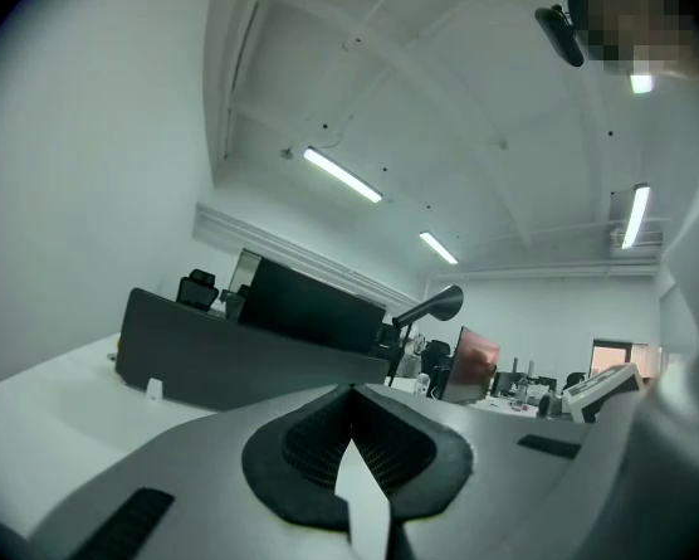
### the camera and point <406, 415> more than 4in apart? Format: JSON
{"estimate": false}

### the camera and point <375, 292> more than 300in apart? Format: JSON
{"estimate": false}

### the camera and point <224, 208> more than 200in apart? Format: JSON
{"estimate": false}

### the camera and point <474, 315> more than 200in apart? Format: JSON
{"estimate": false}

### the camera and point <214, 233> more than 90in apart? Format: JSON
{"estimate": true}

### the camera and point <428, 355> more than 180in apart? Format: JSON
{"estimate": false}

